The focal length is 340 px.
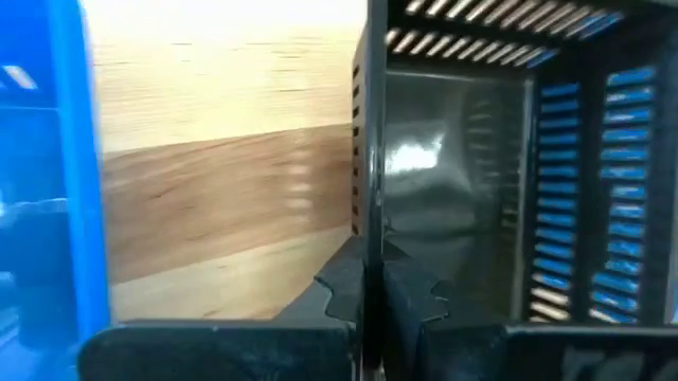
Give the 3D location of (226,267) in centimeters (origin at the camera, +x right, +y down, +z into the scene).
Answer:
(-4.7, 3.0, 13.8)

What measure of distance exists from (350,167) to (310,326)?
128mm

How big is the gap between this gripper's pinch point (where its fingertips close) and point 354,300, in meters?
0.045

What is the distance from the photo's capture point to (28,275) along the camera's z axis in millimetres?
111

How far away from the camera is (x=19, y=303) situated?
0.110 metres

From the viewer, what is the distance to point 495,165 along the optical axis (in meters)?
0.172

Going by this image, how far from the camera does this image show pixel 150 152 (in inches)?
4.90

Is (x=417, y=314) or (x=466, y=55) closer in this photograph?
(x=417, y=314)

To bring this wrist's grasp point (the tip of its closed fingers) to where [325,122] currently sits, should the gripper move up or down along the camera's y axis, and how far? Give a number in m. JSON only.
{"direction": "up", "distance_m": 0.051}

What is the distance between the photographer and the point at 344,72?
0.517 feet

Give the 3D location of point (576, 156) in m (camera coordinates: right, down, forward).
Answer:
(0.109, -0.018, 0.157)

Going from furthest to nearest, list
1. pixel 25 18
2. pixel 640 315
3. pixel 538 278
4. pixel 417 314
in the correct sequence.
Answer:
pixel 538 278 > pixel 640 315 > pixel 25 18 > pixel 417 314

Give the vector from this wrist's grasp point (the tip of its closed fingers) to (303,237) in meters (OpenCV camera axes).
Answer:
(-0.027, 0.000, 0.043)

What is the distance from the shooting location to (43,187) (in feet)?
0.368

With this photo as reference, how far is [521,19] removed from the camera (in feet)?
0.438

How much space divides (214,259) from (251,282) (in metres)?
0.018

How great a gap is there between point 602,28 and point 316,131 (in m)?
0.127

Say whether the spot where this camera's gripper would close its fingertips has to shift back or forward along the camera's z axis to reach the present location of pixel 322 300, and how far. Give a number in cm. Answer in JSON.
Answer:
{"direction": "back", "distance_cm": 4.4}

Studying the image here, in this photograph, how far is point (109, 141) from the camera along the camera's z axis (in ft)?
0.390

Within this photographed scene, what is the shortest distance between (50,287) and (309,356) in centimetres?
12.3

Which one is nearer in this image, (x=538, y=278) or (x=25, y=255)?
(x=25, y=255)

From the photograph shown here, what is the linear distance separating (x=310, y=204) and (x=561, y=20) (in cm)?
12.7

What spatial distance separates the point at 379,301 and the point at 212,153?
8.7 centimetres

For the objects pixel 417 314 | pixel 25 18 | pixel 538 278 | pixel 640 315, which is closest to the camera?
pixel 417 314

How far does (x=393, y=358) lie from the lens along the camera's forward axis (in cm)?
7.8

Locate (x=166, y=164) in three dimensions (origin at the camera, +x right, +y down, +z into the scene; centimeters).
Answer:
(-6.5, -1.1, 12.7)

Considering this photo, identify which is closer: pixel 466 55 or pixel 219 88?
pixel 219 88
